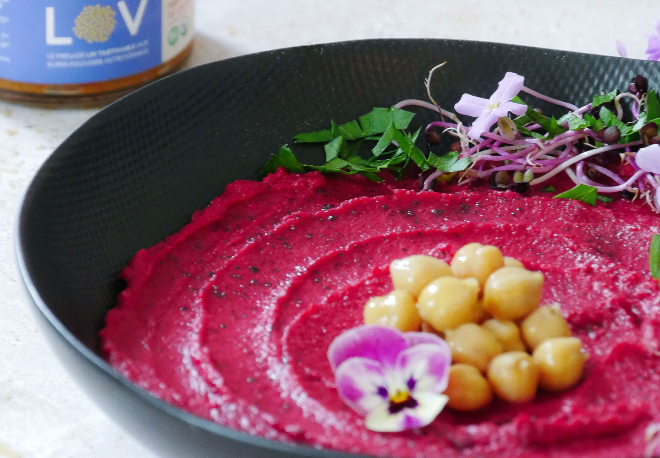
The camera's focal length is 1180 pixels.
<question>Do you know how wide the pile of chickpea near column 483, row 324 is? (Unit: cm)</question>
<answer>roughly 4.2 centimeters</answer>
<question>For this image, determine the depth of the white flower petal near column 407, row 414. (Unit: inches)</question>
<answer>It's 8.5 inches away.</answer>
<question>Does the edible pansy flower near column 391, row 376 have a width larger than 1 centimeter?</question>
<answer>yes</answer>
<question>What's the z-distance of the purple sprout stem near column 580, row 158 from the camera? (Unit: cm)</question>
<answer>Estimated at 29.7 centimeters.</answer>
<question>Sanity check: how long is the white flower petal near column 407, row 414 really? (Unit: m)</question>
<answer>Roughly 0.016 meters at its longest.</answer>
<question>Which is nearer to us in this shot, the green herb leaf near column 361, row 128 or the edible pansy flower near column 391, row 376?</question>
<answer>Should be the edible pansy flower.</answer>
